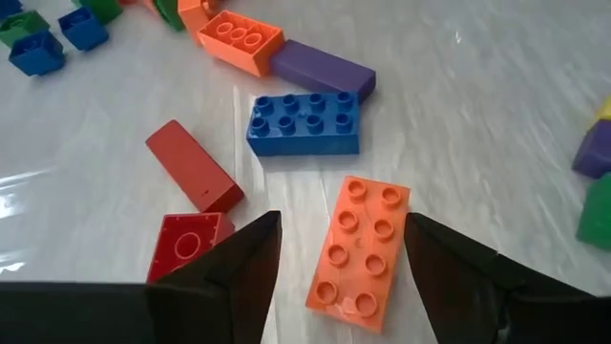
1. How far are the upturned red cube at <188, 244> and the blue block at <305, 124> from each other? I need it in centimeters. Digits only.
8.6
2. What is the real-world size of the orange eight-stud block at <361, 244> at its longest? I need it in centimeters. Digits only.
6.2
3. Any idea how far the orange eight-stud block at <361, 244> is from the red long block at <194, 179>? I need it in centimeters. Digits only.
10.1
4. Looking at the orange eight-stud block at <361, 244>, how wide is it? I need it in centimeters. Digits only.
3.0
